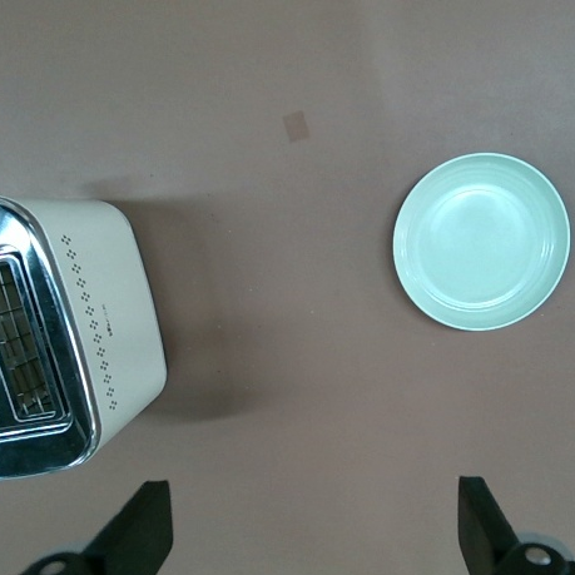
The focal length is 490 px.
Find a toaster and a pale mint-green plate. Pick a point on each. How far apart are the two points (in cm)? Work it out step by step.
Toaster: pixel (48, 276), depth: about 40.3 cm
Pale mint-green plate: pixel (482, 228), depth: about 56.3 cm
Gap in the image plane: about 41.2 cm
Depth gap = 56.3 - 40.3 = 16.0 cm
Distance = sqrt(gap in the image plane^2 + depth gap^2) = sqrt(41.2^2 + 16.0^2) = 44.2 cm
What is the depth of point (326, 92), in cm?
54.3
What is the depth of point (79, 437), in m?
0.428
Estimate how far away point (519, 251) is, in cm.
56.6
